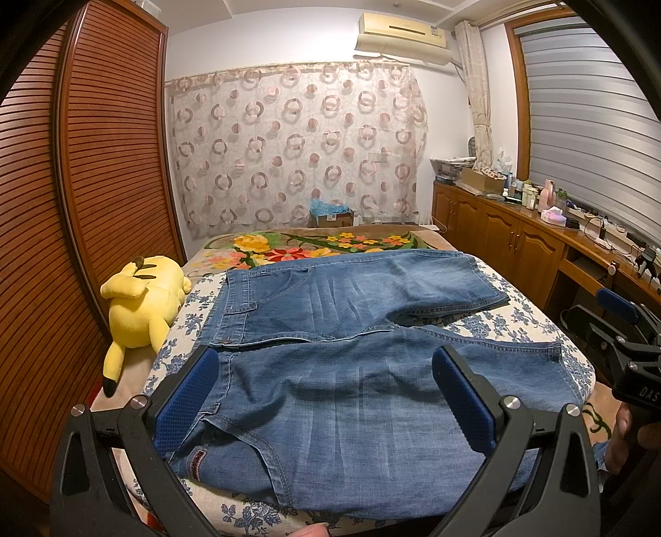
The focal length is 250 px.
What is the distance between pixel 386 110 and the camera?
174.7 cm

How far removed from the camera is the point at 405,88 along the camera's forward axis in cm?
164.3

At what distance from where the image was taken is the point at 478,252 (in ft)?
5.18

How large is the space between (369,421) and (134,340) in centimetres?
61.3

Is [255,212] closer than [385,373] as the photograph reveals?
No

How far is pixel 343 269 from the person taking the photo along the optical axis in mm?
491

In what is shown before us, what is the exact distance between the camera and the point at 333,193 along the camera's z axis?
2.07 metres

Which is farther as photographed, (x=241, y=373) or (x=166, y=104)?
(x=166, y=104)

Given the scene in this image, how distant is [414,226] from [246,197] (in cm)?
135.1

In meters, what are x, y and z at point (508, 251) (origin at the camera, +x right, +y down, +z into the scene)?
(1.131, -0.158, 1.257)

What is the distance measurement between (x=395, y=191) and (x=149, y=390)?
7.283 ft

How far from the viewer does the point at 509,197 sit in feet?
4.59

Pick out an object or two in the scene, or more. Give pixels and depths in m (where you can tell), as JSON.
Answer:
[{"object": "floral blanket", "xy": [322, 244], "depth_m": 1.334}, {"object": "wooden slatted wardrobe", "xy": [83, 207]}, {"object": "yellow plush toy", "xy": [141, 306], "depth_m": 0.522}]

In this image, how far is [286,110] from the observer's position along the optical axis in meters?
1.69

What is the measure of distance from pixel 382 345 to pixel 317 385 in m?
0.09

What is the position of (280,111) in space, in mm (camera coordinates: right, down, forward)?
(-341, -1311, 1681)

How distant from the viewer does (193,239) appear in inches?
83.16

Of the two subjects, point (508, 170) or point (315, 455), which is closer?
point (315, 455)
